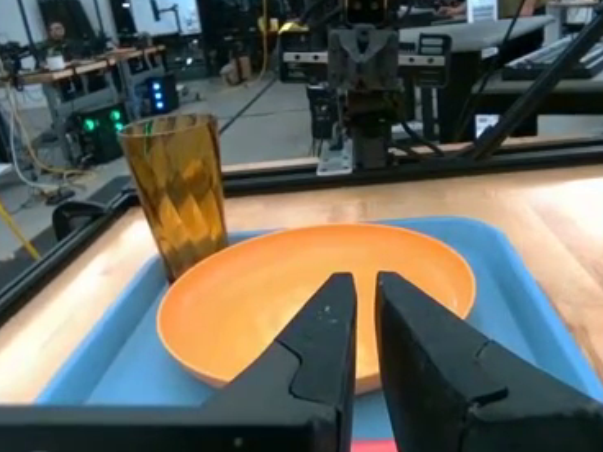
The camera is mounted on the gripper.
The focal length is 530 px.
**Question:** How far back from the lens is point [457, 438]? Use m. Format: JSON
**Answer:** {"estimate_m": 0.061}

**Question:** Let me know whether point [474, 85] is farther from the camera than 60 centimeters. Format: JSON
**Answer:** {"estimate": true}

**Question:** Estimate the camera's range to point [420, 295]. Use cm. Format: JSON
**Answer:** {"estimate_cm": 9.3}

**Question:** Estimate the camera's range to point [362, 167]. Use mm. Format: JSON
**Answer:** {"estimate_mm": 780}

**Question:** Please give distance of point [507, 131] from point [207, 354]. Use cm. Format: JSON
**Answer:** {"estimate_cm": 53.1}

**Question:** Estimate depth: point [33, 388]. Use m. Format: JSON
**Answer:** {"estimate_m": 0.424}

